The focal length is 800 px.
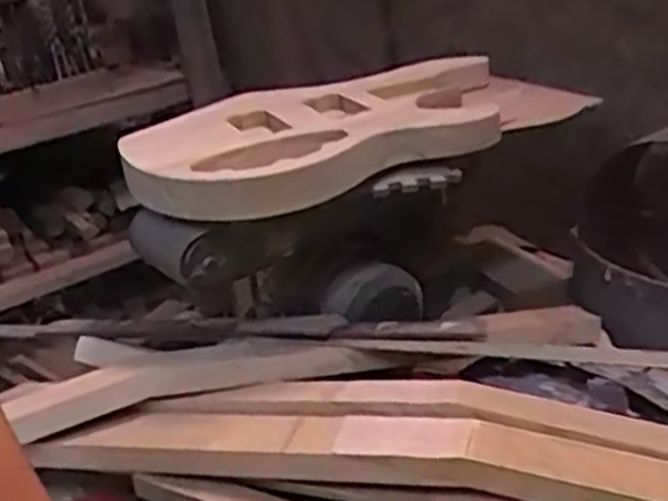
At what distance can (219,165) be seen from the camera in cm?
77.0

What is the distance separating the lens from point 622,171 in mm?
1046

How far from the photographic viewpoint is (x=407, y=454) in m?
0.666

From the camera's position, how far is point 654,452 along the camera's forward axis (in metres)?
0.649

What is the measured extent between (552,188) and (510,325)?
1.334 feet

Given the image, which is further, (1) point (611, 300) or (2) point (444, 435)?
(1) point (611, 300)

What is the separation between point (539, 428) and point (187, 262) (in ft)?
1.165

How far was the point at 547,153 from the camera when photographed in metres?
1.143

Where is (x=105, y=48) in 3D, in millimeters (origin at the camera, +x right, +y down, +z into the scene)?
(-593, -522, 2072)

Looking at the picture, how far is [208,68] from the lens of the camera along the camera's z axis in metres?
1.867

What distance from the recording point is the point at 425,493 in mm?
658

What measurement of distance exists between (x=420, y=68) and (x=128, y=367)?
506mm

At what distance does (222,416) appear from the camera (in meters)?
0.756

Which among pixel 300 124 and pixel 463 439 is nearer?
pixel 463 439

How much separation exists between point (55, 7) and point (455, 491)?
1541mm

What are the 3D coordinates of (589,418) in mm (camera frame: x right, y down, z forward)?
(217, 143, 688)

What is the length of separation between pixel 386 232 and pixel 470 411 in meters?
0.276

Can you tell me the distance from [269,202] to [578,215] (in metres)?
0.648

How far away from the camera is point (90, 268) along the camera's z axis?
1.781 metres

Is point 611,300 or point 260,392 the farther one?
point 611,300

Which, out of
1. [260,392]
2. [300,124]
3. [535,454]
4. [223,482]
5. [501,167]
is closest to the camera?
[535,454]

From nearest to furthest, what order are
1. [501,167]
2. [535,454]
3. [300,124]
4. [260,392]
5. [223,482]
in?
[535,454]
[223,482]
[260,392]
[300,124]
[501,167]

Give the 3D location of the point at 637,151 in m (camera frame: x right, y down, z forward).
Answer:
(0.367, -0.119, 0.979)
